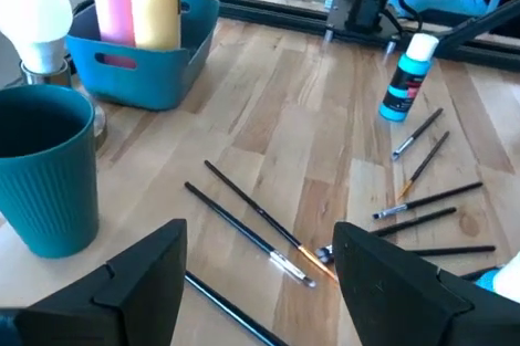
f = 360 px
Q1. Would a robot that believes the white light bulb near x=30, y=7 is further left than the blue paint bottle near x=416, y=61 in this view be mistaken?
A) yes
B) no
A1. B

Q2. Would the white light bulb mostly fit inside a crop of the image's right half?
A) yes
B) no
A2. B

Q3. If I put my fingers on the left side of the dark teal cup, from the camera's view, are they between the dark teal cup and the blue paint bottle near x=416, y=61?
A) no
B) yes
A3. A

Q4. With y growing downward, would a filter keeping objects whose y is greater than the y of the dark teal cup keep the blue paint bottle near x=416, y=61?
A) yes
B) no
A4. B

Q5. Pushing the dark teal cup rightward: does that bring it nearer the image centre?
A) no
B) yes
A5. B

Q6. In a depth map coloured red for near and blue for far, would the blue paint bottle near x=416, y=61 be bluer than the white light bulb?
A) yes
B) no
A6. A

